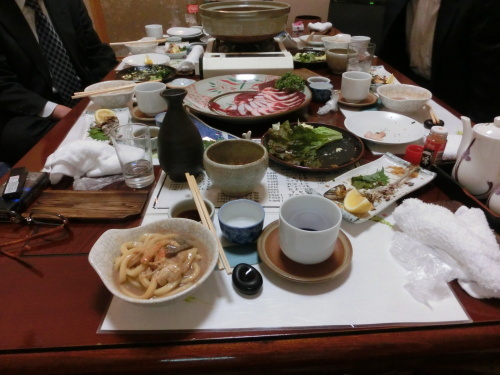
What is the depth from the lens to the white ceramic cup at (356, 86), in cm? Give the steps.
Edge pixels: (356, 71), (356, 102)
True size across the view ≈ 9.0 cm
Size in the image = 102 - 71 = 31 px
Focal length ≈ 350 px
Distance from the camera = focal length * true size / size in the image = 350 * 9.0 / 31 = 101.6 cm
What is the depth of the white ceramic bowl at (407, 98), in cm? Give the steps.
Edge pixels: (376, 91), (431, 97)
True size across the view ≈ 15.3 cm
Size in the image = sqrt((431 - 376)^2 + (97 - 91)^2) = 55 px
Distance from the camera = focal length * true size / size in the image = 350 * 15.3 / 55 = 97.4 cm
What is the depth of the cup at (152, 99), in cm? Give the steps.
Edge pixels: (150, 81), (150, 116)
True size across the view ≈ 9.1 cm
Size in the image = 116 - 81 = 35 px
Distance from the camera = focal length * true size / size in the image = 350 * 9.1 / 35 = 91.0 cm
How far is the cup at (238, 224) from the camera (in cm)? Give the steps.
Edge pixels: (217, 218), (264, 218)
True size across the view ≈ 6.8 cm
Size in the image = 264 - 217 = 47 px
Distance from the camera = focal length * true size / size in the image = 350 * 6.8 / 47 = 50.6 cm
